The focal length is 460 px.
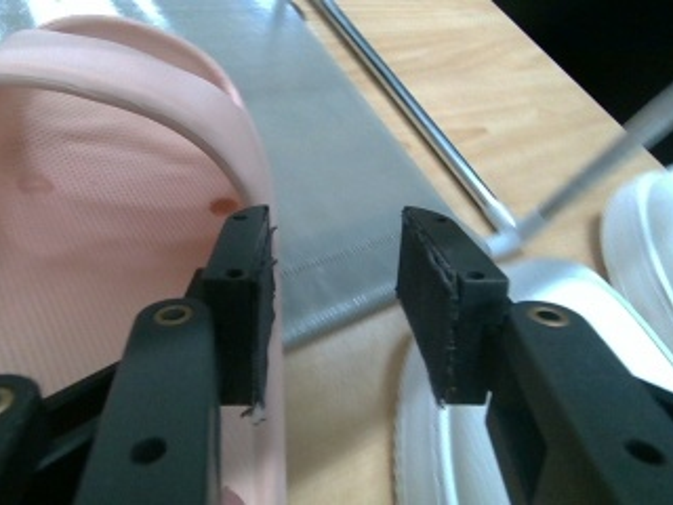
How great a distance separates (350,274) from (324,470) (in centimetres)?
7.9

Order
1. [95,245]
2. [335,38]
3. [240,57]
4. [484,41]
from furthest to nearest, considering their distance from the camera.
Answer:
[484,41] → [335,38] → [240,57] → [95,245]

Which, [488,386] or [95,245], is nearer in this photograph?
[488,386]

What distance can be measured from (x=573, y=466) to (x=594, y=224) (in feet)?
0.90

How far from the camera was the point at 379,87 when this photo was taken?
29.1 centimetres

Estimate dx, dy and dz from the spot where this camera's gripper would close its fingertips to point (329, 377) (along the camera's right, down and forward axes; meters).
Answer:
(-0.006, 0.045, 0.061)

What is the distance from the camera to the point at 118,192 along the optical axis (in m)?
0.17

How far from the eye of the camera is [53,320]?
14.1cm

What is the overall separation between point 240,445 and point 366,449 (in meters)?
0.05

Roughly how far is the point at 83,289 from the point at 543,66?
397 mm

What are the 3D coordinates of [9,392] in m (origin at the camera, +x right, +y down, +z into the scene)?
(-0.042, 0.018, 0.055)

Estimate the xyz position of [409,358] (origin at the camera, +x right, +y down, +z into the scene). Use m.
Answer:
(0.027, 0.041, 0.176)

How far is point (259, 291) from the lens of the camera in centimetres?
8.0

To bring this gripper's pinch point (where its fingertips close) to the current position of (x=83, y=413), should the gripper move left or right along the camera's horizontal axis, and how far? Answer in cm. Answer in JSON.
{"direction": "left", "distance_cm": 4.0}

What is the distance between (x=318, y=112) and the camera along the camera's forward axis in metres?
0.25

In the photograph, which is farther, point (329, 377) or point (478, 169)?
point (478, 169)

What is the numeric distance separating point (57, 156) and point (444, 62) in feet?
0.90

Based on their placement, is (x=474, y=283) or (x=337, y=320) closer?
(x=474, y=283)

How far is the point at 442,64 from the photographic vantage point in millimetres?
338

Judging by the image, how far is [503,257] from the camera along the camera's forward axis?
0.24 meters

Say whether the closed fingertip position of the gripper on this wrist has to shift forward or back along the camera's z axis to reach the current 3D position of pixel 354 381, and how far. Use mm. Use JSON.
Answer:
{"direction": "forward", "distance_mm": 64}

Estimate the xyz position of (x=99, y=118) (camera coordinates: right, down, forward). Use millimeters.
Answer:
(-88, -50, 164)

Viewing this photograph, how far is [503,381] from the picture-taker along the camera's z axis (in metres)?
0.08

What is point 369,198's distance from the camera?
0.23 meters

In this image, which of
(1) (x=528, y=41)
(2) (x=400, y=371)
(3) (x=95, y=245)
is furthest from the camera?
(1) (x=528, y=41)

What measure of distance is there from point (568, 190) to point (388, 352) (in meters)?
0.11

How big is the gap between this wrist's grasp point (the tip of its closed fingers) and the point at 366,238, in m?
0.10
